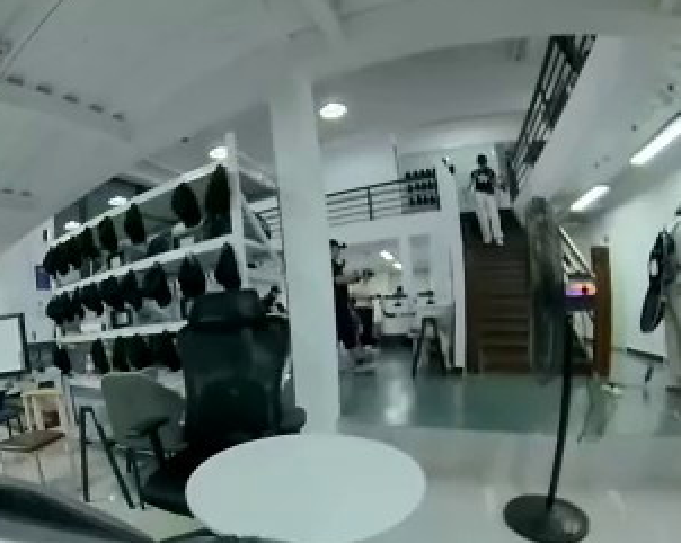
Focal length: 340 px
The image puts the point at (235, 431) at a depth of 125 cm.
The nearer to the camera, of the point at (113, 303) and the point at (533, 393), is the point at (113, 303).
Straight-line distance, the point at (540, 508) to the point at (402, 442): 84 cm.
